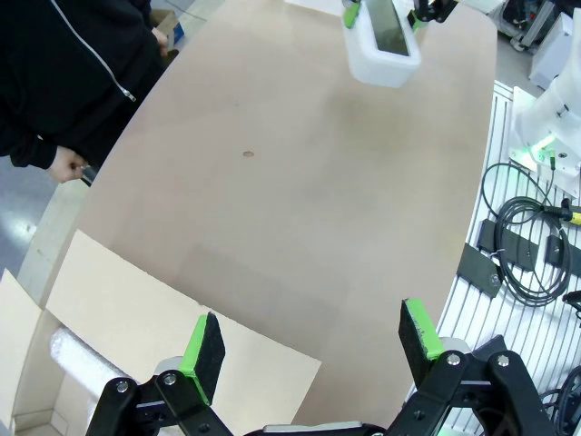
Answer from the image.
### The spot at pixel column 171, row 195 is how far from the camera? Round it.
Approximately 0.49 m

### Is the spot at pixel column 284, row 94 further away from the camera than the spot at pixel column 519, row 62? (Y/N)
N

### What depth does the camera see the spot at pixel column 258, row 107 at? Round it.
Approximately 0.52 m

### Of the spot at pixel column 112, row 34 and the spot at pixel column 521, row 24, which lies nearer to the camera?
The spot at pixel column 112, row 34

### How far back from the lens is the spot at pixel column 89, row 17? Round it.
Approximately 0.42 m

